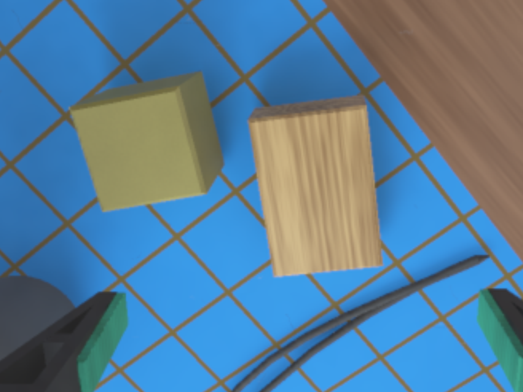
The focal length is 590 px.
The distance from the camera to the spot at pixel x=13, y=300 is 229 mm.
From the viewpoint of this photo, the block @ x=149, y=141 is 186 mm away.
From the camera's viewpoint, the closer of the spot at pixel x=327, y=376 and the spot at pixel x=45, y=29 is the spot at pixel x=45, y=29.
From the camera's viewpoint, the closer of the spot at pixel x=117, y=4 and the spot at pixel x=43, y=293 is the spot at pixel x=117, y=4.
From the viewpoint of this photo, the spot at pixel x=486, y=258 is 221 mm away.
Relative to the camera, the spot at pixel x=82, y=27 sits at a depth of 212 mm.
Measured in 3D, the distance from the block @ x=149, y=141 to the spot at pixel x=82, y=27 is 57 mm.
